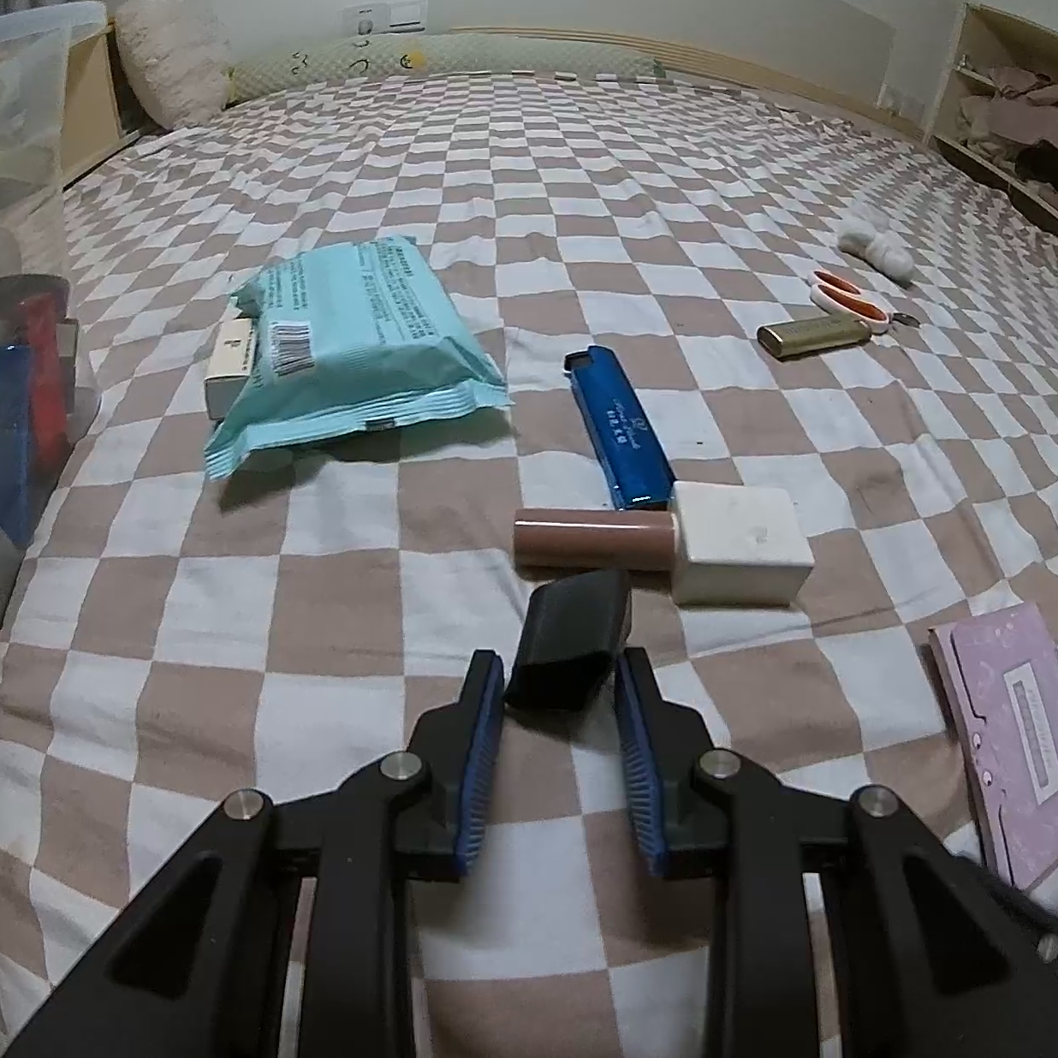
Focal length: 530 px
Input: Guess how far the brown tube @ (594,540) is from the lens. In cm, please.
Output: 14.1 centimetres.
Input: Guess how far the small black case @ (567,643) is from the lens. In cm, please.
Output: 10.9 centimetres.
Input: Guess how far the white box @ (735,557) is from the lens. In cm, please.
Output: 13.4 centimetres.
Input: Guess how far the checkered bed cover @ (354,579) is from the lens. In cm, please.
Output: 14.2 centimetres.
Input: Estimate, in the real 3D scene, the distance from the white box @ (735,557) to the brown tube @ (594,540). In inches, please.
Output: 1.5 inches.
